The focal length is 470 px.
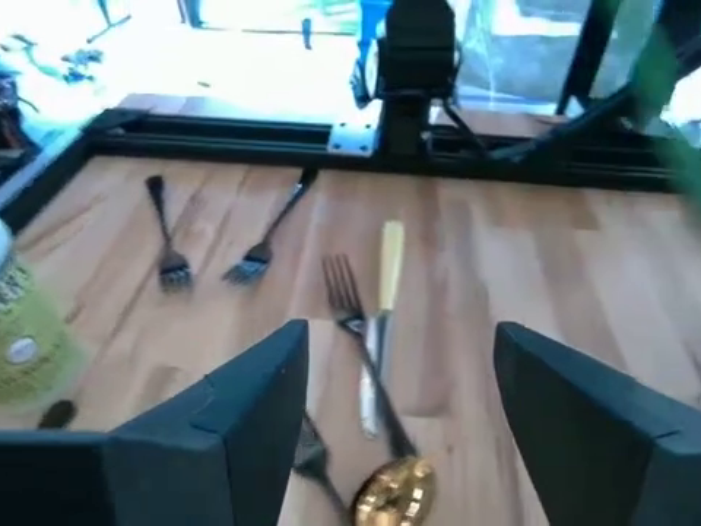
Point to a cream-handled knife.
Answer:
[386,314]

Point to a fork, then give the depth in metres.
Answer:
(346,300), 0.405 metres

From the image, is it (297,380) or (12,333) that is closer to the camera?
(297,380)

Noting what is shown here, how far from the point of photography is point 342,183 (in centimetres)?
54.6

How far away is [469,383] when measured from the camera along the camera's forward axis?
1.147ft

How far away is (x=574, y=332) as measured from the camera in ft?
1.276

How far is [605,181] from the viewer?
1.790 ft

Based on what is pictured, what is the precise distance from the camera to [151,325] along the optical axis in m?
0.384

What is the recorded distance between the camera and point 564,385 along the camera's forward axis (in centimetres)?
7.6

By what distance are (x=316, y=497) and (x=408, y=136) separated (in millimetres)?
382

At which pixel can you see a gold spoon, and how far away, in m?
(393, 490), 0.277 m

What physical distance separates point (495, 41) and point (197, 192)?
6.825ft

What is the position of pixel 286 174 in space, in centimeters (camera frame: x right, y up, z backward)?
(-7.4, 10.4, -55.6)

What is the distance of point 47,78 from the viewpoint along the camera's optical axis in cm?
262.3

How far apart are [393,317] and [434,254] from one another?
0.306ft

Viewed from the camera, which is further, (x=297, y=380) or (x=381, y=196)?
(x=381, y=196)

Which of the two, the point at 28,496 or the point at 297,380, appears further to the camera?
the point at 297,380

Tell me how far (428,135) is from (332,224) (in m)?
0.164

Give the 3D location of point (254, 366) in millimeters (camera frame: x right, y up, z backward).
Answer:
(-16, -18, -81)

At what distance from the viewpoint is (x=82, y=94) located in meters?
2.478
